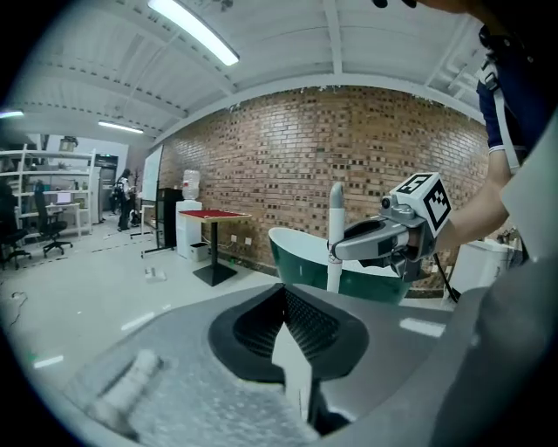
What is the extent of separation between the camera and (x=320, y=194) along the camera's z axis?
1.34 meters

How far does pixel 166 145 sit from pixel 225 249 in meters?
3.11

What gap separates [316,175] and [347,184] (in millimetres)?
329

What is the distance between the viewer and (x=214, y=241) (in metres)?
1.41

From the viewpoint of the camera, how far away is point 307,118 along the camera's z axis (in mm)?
1297

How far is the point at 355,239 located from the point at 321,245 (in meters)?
1.27

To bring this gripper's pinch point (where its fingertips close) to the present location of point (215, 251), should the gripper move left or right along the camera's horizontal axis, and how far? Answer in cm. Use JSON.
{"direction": "left", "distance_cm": 76.0}

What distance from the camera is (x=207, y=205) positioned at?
1.94 meters

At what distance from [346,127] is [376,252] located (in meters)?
1.57

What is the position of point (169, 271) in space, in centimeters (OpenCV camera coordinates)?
(-135.4, 63.9, 127.1)

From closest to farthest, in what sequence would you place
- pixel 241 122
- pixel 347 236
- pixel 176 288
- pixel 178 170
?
pixel 347 236 < pixel 176 288 < pixel 241 122 < pixel 178 170

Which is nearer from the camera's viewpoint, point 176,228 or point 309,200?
point 309,200

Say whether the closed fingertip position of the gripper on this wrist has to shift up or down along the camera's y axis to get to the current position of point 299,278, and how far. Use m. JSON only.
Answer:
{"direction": "down", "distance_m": 0.327}

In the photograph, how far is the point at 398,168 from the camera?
3.363 ft

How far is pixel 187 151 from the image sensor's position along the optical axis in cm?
208.6

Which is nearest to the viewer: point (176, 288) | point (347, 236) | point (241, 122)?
point (347, 236)

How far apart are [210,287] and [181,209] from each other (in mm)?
1220

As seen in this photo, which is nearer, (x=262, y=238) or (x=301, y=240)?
(x=301, y=240)

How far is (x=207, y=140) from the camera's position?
6.129 feet

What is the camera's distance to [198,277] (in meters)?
1.31

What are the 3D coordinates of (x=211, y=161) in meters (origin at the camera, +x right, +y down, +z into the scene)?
(-1.090, -0.914, 1.851)

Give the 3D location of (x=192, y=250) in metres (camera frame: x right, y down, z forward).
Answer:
(-1.249, 0.431, 1.645)

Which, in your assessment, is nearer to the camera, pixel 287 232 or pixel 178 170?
pixel 287 232

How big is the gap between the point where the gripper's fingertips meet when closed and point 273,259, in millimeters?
1560

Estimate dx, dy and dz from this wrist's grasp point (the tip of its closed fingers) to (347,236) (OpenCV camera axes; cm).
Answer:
(9.8, -2.7, 8.6)

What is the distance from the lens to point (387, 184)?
1.09 metres

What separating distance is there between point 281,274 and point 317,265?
1.103 feet
